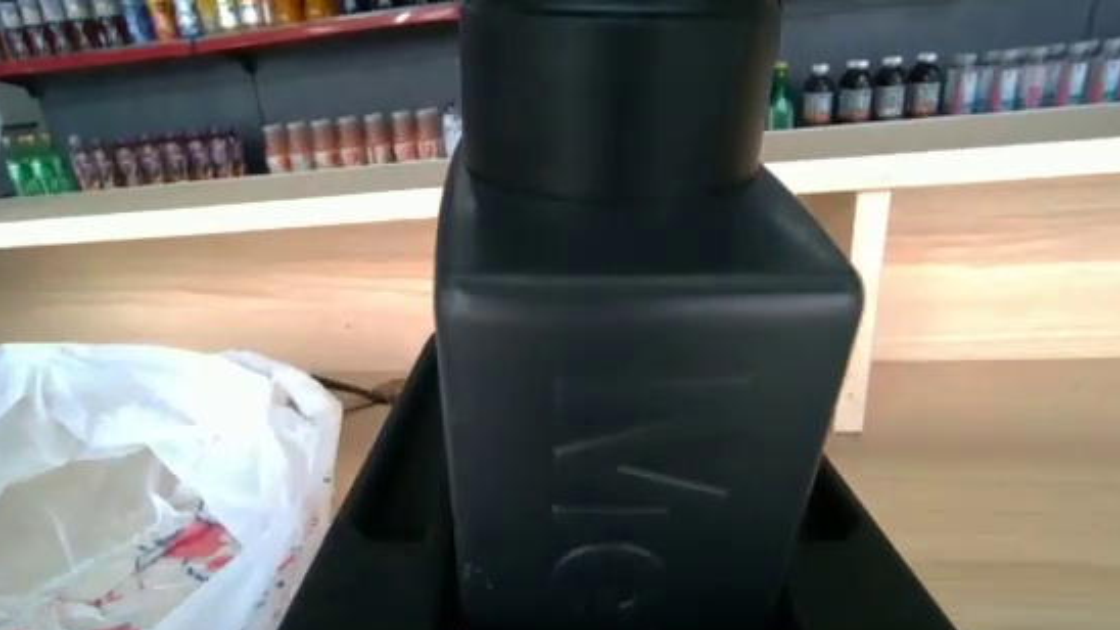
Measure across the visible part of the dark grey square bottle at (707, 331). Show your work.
Real span ≈ 3.5 cm
Opposite edges: (438, 331), (855, 331)
Span in pixels = 855 − 438 = 417 px
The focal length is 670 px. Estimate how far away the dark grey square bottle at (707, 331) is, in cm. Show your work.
Depth = focal length × real span / span in pixels = 670 × 3.5 / 417 = 5.6 cm
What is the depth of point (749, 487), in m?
0.064
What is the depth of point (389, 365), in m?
0.608
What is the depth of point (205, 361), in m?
0.454
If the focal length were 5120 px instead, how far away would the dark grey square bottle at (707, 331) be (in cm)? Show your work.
Depth = focal length × real span / span in pixels = 5120 × 3.5 / 417 = 43.0 cm
